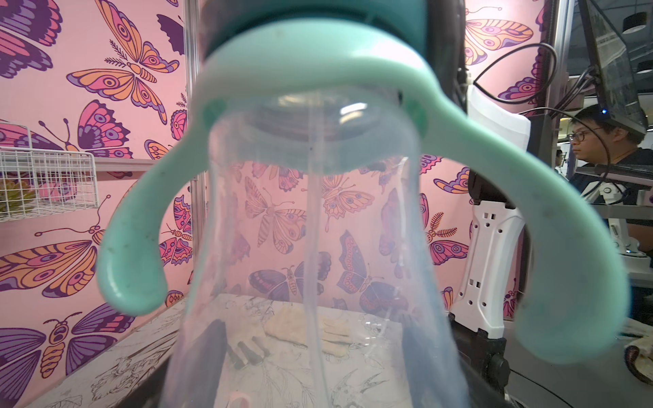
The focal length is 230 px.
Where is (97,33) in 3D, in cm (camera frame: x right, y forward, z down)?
(-48.4, 50.8, -34.7)

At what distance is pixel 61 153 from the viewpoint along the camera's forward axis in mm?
442

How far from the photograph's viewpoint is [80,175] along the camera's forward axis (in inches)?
18.63

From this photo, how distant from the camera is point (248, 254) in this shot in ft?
0.253

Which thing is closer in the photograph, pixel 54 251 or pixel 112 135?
pixel 54 251

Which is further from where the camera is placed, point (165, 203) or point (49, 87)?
point (49, 87)

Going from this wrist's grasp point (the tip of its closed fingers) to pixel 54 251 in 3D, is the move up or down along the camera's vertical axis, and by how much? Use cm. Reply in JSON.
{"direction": "down", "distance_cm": 4.7}

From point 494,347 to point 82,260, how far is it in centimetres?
80.0

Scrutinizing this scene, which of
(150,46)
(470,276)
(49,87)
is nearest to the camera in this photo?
(470,276)

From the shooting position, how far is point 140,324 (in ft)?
2.039

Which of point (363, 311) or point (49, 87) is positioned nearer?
point (363, 311)

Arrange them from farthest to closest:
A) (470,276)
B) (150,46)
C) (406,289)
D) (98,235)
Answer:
(150,46) → (98,235) → (470,276) → (406,289)

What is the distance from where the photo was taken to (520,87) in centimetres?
60.2

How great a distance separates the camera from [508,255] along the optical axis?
13.84 inches

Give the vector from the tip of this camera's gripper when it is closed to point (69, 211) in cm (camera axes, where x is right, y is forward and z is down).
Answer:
(-50.2, 37.1, -2.8)

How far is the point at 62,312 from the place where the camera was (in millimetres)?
471

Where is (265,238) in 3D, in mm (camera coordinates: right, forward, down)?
(-18, 80, 13)

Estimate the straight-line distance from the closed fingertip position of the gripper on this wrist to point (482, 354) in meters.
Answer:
0.388

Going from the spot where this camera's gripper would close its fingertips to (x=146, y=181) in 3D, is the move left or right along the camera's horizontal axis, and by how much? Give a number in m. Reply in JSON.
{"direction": "left", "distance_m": 0.051}

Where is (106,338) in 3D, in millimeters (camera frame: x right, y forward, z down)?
(-502, 549, 312)

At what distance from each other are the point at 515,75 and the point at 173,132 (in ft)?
3.173

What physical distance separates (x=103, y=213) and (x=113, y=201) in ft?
0.103

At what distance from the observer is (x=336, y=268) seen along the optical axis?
7.6cm

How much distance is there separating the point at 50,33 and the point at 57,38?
1.1 cm

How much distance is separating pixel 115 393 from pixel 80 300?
210mm

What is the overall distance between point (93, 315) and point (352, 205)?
2.382 ft

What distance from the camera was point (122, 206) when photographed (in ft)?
0.220
